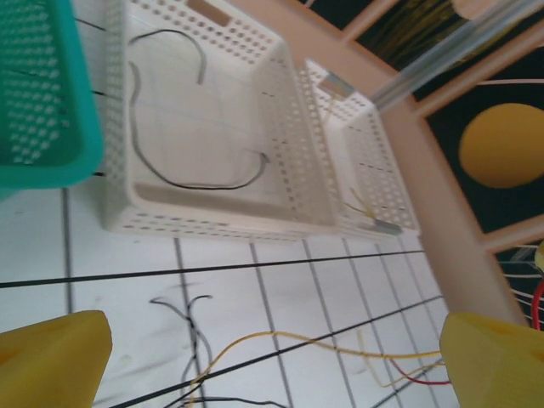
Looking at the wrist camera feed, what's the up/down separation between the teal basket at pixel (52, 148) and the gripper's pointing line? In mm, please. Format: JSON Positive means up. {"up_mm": 6}
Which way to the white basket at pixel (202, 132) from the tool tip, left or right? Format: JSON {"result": "left"}
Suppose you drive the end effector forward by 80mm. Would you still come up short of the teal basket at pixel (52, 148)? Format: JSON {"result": true}
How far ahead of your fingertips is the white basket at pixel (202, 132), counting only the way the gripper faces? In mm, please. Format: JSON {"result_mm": 361}
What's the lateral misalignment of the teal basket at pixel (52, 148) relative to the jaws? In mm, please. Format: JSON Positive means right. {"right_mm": -151}
